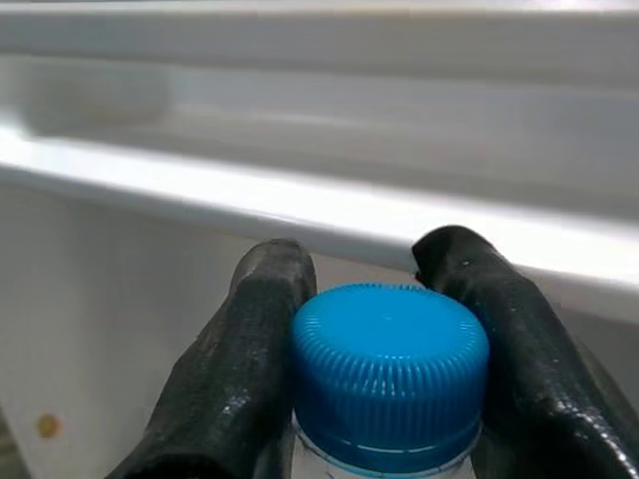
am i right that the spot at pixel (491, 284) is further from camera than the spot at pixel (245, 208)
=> no
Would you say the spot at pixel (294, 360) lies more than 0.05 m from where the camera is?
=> yes
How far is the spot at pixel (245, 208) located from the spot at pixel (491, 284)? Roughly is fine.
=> 0.08 m
